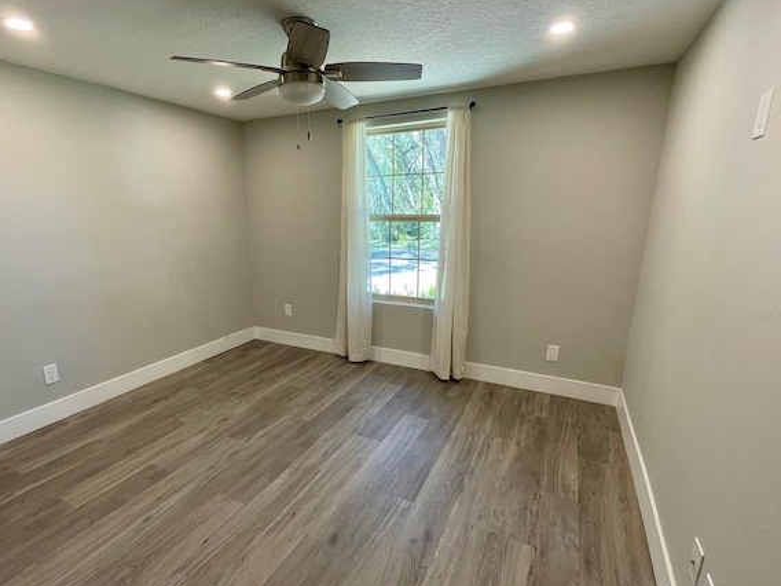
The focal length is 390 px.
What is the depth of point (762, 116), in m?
1.155
